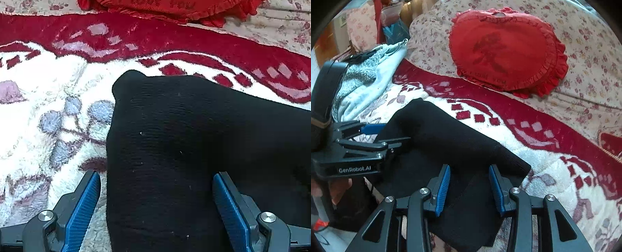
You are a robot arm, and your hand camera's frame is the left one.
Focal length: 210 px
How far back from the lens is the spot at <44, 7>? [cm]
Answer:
36.2
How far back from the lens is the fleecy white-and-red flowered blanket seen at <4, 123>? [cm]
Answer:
16.9
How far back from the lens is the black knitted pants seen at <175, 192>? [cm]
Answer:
10.4
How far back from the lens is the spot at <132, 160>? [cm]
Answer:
10.7
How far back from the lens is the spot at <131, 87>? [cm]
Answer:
13.0
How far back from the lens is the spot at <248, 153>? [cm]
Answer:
12.3
